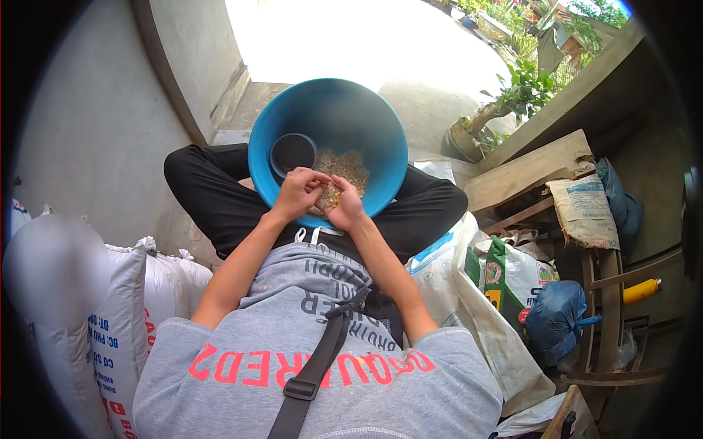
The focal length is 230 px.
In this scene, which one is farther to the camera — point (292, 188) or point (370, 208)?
point (370, 208)

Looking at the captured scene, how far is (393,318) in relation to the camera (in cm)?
42.2

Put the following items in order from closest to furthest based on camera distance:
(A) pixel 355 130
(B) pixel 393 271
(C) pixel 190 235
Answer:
(B) pixel 393 271, (A) pixel 355 130, (C) pixel 190 235

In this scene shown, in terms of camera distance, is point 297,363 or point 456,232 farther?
point 456,232

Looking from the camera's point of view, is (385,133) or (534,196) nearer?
(385,133)

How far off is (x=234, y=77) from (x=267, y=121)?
1338mm

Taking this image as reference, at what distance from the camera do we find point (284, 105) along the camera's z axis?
0.47 m

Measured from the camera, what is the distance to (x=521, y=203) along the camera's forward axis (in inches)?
49.72

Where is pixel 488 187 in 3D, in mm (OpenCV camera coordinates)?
(766, -213, 1128)

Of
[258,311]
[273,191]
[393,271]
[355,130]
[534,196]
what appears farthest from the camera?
[534,196]

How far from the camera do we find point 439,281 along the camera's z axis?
794 mm

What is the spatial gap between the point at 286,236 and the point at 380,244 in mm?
200

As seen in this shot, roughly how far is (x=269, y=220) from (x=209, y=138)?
1052 mm

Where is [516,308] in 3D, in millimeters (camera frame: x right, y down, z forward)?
(519, 275, 553)

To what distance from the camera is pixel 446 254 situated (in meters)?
0.88

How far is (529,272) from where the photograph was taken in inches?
22.57

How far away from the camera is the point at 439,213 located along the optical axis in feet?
1.89

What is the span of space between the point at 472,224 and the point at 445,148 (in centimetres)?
88.3

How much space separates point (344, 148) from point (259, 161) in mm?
252

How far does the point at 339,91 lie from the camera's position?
46.2 centimetres

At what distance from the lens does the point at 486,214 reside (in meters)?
1.30

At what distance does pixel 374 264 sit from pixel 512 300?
0.50m

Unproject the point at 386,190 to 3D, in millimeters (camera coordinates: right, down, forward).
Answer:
(74, -82, 545)
